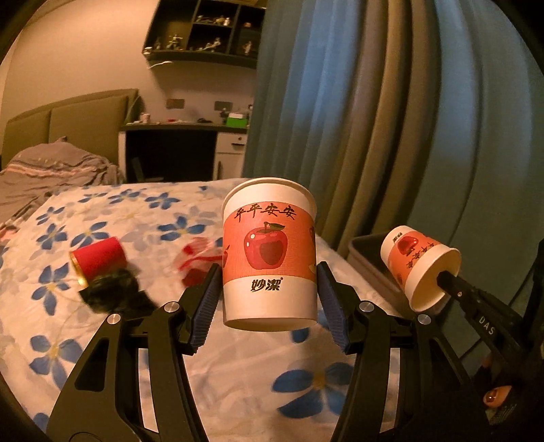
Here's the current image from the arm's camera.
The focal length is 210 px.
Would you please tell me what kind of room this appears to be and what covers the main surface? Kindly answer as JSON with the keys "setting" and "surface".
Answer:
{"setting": "indoor room that looks like a bedroom", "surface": "white cloth with a blue flower pattern"}
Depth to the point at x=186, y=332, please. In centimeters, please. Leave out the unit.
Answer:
6.3
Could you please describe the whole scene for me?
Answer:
A white and orange cup with a red apple and Chinese characters printed on it stands out in the middle of the view, above a white cloth with blue flowers. Black gripper parts are visible along the bottom and right, with a similar cup tilted on its side at the right and red objects on the cloth to the left. Behind are tall grey-green curtains, a dark desk area and dark shelves on the wall.
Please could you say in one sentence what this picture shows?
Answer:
The picture shows black gripper parts in front of a flower-patterned cloth in an indoor room, with an apple-printed cup in the middle, a similar tilted cup on the right and red objects on the left.
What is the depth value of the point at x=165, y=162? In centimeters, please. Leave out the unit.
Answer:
147.4
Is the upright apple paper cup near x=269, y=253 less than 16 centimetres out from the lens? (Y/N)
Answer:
Y
